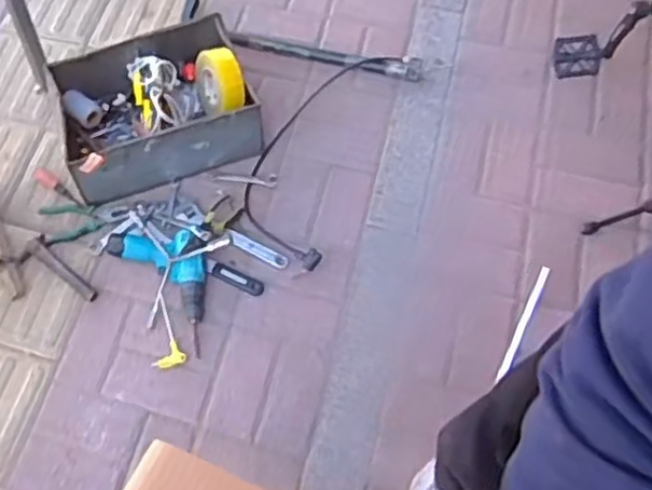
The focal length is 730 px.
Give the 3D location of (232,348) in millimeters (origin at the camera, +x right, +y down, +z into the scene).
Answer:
(-181, 194, 1382)

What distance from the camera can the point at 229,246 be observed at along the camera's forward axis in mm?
1459

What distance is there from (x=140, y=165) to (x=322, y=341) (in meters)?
0.50

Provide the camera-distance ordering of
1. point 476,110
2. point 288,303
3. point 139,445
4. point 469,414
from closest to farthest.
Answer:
point 469,414
point 139,445
point 288,303
point 476,110

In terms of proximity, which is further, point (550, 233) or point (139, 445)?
point (550, 233)

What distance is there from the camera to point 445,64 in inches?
64.83

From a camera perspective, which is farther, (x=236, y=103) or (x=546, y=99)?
(x=546, y=99)

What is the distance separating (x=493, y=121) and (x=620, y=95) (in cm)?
29.4

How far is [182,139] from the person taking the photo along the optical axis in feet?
4.70

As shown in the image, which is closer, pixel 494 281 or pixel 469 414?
pixel 469 414

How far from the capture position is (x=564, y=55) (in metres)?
1.59

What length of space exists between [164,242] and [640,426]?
1.19 metres

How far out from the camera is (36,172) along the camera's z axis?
1.48m

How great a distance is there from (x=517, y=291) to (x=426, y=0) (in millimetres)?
730

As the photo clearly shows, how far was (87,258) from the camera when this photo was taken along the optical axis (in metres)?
1.41

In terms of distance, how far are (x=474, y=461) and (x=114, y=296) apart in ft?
2.32

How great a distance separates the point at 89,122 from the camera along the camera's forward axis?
1508mm

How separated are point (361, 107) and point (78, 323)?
77.9cm

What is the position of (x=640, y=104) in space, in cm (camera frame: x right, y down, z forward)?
(63.9, -29.7, 163.4)

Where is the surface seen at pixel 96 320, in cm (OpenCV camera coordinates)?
(-44.6, 14.7, 137.4)

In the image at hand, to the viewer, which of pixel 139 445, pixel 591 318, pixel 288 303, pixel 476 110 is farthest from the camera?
pixel 476 110

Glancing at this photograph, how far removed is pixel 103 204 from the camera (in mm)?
1460

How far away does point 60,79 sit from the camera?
57.07 inches
